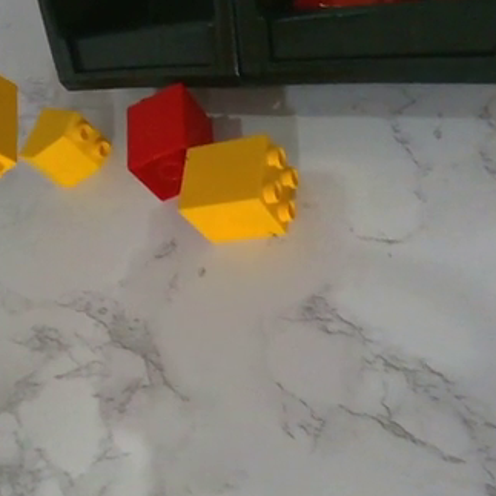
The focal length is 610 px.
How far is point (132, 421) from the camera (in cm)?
27.4
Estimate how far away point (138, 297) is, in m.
0.30
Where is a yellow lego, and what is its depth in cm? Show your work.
Position in the image: (241, 188)
Opposite edges: (180, 194), (297, 183)
Size in pixels = √((297 − 180)² + (194 − 183)²) = 118 px
Physical size ≈ 5.1 cm
Distance from the camera = focal length × physical size / size in pixels = 610 × 5.1 / 118 = 26.4 cm
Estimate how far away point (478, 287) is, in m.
0.22
